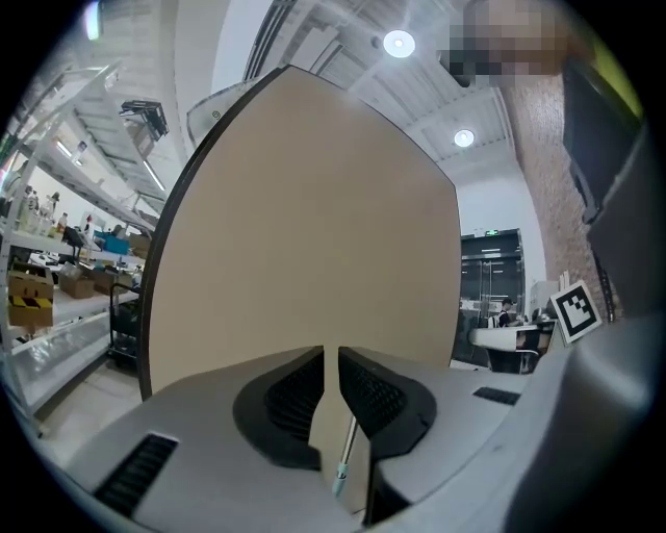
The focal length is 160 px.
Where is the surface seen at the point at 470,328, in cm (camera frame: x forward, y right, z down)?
(268.8, 303.6, 137.5)

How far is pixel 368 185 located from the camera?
0.344m

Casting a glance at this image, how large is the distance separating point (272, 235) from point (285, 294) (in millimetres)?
97

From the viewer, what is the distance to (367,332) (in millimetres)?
309

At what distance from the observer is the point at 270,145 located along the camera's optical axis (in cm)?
24.6

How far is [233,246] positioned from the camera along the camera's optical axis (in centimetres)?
21.3

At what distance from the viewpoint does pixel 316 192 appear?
0.283 m

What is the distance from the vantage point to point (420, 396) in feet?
0.153

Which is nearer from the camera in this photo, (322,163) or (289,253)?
(289,253)

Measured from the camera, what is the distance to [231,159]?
0.214 meters

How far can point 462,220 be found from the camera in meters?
3.073

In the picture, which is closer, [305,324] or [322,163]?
[305,324]

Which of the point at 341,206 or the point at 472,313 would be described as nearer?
the point at 341,206

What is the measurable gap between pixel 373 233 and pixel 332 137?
0.819 ft

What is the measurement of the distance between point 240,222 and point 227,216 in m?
0.024

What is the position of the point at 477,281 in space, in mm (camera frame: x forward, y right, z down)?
(2775, 3195, 338)

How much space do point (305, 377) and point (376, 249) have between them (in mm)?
297
